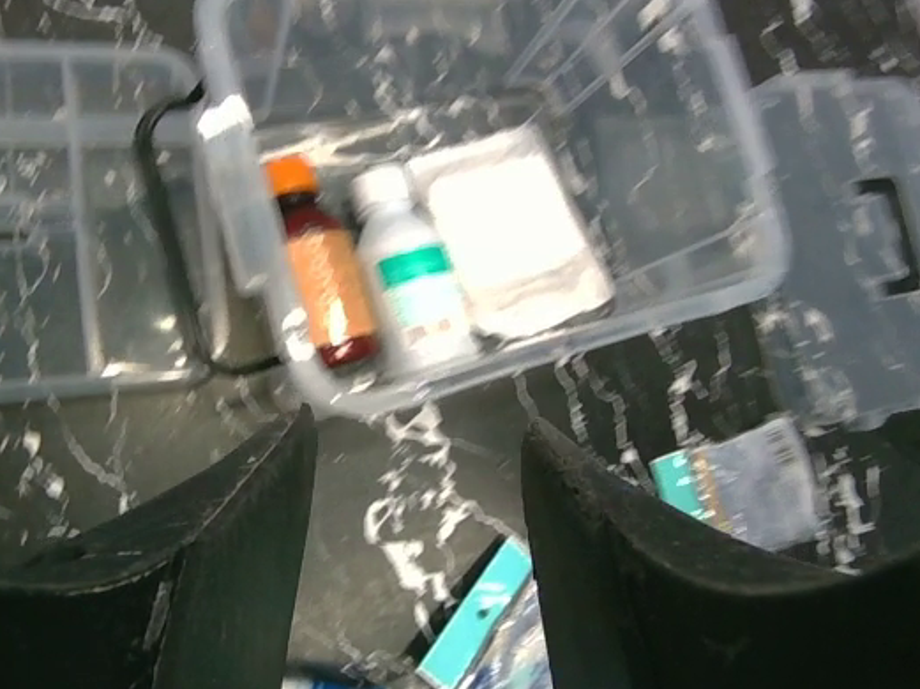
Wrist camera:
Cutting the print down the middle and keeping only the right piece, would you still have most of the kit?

yes

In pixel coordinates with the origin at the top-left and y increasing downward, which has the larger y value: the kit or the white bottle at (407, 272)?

the white bottle

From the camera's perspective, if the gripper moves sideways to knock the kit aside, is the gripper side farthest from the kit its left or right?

left

